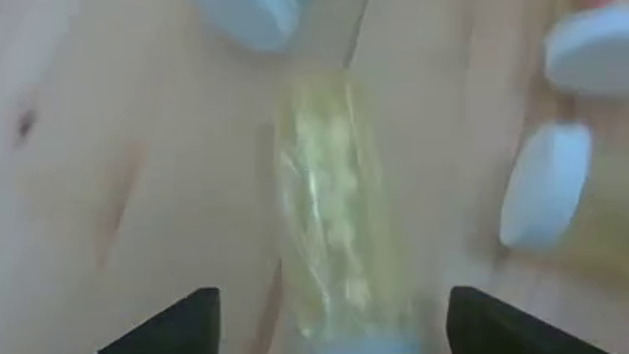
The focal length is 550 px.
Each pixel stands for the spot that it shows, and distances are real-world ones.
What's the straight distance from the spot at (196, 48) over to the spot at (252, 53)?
around 1.5 centimetres
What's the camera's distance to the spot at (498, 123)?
around 13.5 centimetres
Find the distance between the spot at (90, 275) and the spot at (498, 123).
around 10.4 centimetres
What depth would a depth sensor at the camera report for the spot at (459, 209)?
around 12.9 centimetres
